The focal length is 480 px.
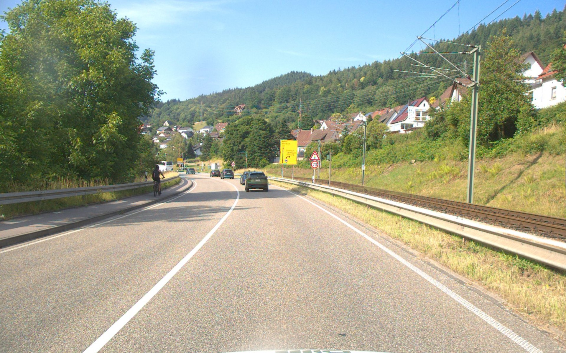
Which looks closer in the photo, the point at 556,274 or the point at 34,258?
the point at 556,274

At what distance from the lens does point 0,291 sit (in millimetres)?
5782

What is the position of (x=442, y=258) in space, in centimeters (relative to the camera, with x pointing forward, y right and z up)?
(793, 258, -135)

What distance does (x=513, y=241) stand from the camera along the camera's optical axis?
6.65 m

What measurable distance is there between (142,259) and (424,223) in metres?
5.87

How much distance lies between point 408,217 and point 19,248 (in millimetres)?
8404

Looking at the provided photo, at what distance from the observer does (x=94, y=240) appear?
1025cm

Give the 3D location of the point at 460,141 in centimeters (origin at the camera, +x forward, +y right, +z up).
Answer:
(4277, 1554, 276)

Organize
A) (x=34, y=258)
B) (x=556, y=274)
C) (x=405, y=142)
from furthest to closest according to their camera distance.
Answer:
(x=405, y=142)
(x=34, y=258)
(x=556, y=274)

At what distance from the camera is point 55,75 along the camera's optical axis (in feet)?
78.7

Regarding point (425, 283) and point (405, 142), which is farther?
point (405, 142)

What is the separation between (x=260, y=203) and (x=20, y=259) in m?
14.0

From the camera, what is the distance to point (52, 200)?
1655 cm

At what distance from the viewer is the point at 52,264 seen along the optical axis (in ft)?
25.2

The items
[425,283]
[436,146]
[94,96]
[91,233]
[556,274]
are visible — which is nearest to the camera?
[556,274]

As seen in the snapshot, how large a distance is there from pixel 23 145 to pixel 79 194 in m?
4.62

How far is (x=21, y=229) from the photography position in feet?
37.1

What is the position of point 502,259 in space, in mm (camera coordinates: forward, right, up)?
(6854, 3099, -1176)

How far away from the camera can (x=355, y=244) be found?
9634 mm

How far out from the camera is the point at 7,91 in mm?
15258

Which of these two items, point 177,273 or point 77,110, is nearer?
point 177,273

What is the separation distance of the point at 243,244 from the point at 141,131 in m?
22.9

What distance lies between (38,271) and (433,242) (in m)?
6.56
